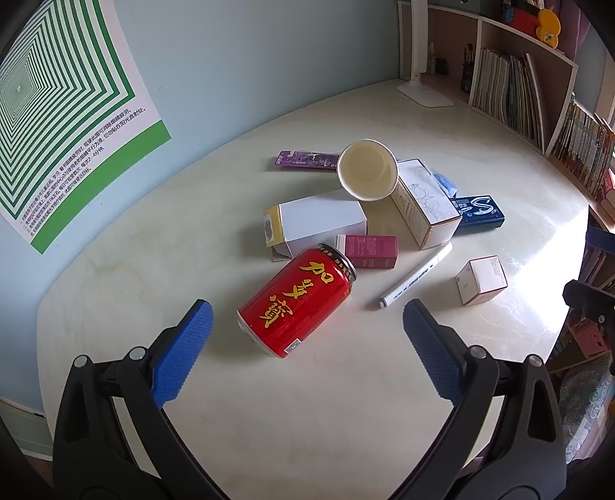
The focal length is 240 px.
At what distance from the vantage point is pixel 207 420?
19.0 centimetres

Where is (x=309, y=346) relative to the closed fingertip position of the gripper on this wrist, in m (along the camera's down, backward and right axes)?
(0.074, -0.098, 0.001)

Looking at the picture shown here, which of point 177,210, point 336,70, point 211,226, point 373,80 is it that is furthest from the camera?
point 373,80

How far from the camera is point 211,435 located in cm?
17.9

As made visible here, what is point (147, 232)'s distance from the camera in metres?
0.36

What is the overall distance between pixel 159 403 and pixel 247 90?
539 millimetres

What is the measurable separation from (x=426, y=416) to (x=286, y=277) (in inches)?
7.91

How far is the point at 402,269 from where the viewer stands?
0.847ft

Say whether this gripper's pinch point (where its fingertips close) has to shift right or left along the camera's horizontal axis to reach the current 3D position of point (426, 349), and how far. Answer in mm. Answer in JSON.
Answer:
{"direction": "right", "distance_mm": 50}

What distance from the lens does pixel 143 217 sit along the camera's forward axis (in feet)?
1.28

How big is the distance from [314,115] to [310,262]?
410 mm

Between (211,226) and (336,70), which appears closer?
(211,226)

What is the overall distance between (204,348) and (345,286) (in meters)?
0.18

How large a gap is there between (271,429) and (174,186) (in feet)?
1.50

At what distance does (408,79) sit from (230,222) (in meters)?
0.70

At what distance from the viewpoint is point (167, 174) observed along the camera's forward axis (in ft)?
1.47

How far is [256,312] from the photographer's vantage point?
19.2 cm

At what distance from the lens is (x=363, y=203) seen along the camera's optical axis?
0.32 m

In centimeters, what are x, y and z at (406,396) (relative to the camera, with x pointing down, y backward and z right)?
(15.2, -18.2, 9.6)

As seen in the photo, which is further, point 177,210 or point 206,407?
point 177,210

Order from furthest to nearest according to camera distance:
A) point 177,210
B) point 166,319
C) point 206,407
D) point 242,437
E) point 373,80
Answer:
1. point 373,80
2. point 177,210
3. point 166,319
4. point 206,407
5. point 242,437

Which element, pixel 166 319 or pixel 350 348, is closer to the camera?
pixel 350 348

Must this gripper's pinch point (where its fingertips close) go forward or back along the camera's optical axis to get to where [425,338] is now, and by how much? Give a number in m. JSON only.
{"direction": "back", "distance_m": 0.046}

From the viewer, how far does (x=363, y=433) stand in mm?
168

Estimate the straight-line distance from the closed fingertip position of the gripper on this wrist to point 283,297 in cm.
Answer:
6.9

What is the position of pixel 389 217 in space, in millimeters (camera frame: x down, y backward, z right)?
(-31, -300, 108)

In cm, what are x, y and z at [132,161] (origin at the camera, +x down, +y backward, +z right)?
(-16.6, -37.5, -36.7)
